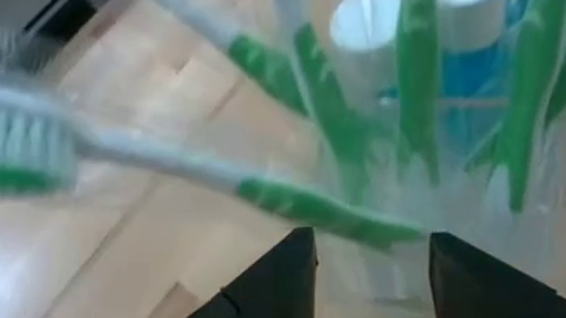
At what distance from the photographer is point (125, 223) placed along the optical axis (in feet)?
0.831

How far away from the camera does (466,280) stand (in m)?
0.080

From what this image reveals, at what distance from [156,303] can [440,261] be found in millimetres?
165

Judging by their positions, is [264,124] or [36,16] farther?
[36,16]

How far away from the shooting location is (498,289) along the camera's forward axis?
73 millimetres

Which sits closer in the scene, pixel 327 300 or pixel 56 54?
pixel 327 300

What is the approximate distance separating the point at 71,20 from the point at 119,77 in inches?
2.50

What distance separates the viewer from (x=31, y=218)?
0.276m

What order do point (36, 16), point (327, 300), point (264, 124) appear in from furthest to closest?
point (36, 16) → point (264, 124) → point (327, 300)

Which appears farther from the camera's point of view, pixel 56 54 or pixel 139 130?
pixel 56 54

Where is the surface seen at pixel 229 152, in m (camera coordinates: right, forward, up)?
(-0.026, 0.251, 0.003)

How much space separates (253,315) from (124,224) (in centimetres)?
20.0

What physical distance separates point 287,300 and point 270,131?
0.579 ft

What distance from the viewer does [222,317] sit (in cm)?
6.9

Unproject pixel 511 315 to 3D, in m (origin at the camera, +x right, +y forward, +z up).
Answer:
(0.031, 0.066, -0.022)

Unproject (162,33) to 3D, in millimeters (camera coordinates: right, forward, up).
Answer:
(-72, 309, 76)

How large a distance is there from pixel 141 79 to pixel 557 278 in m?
0.238

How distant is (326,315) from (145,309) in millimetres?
84

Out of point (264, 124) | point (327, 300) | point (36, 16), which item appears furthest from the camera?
point (36, 16)

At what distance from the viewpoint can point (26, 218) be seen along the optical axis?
0.278 metres

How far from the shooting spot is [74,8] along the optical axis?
1.090 feet

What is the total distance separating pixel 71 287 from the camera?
0.247 meters

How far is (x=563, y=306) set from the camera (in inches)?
2.65
